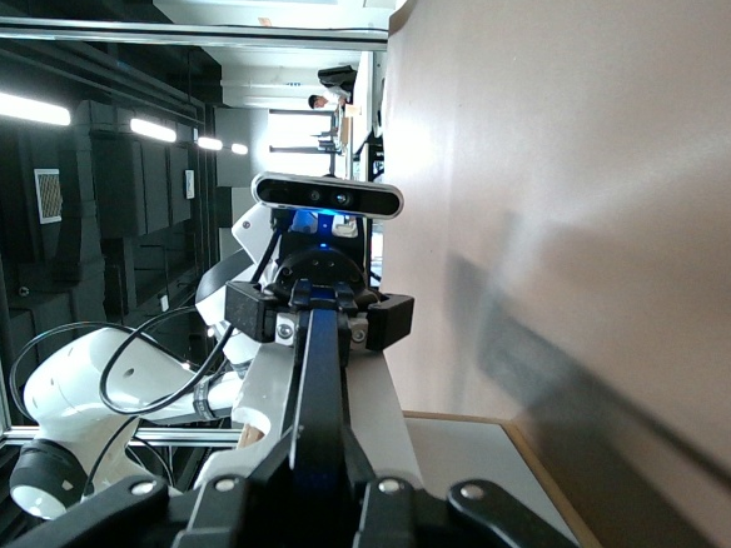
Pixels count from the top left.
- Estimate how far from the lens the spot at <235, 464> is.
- 15 cm
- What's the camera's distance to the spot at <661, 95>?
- 22 cm
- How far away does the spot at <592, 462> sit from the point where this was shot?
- 27 cm
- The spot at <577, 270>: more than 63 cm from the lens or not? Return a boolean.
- False
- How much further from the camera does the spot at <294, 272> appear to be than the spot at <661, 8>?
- 8 cm
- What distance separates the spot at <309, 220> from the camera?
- 32 cm
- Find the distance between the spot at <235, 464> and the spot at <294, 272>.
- 16 cm
